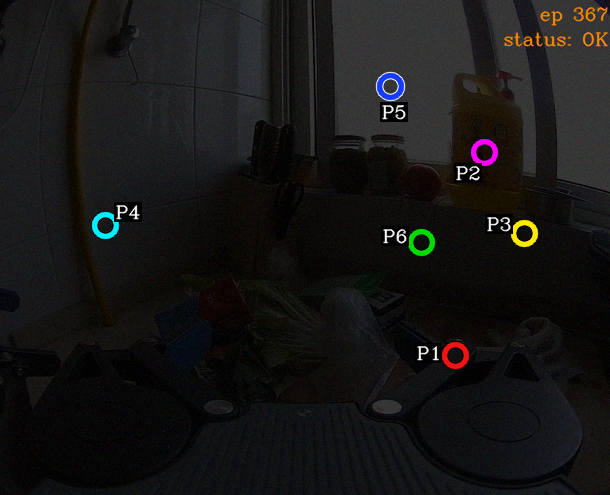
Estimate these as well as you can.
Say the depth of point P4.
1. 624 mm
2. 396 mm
2
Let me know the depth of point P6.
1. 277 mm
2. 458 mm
2
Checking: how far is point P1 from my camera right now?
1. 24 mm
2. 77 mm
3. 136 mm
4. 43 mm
2
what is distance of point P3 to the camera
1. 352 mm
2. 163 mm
1
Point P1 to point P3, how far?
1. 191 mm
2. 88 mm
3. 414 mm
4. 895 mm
3
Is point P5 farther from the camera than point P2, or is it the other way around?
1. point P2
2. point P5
2
